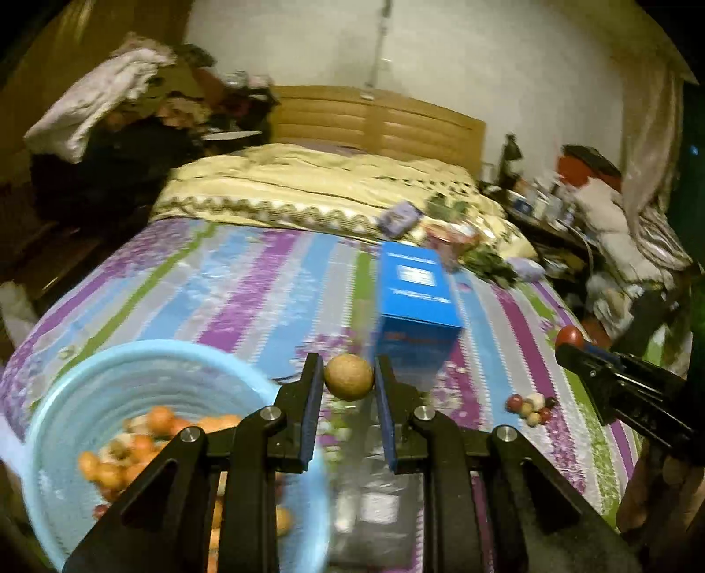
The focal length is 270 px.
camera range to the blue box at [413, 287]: 28.2 cm
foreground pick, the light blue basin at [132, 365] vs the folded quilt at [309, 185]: the light blue basin
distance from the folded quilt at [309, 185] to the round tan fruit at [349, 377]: 94.8 cm
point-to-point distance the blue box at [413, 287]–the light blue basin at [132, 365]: 35.7 cm
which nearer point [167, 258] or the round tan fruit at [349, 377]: the round tan fruit at [349, 377]
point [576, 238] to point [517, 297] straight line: 98.3 cm
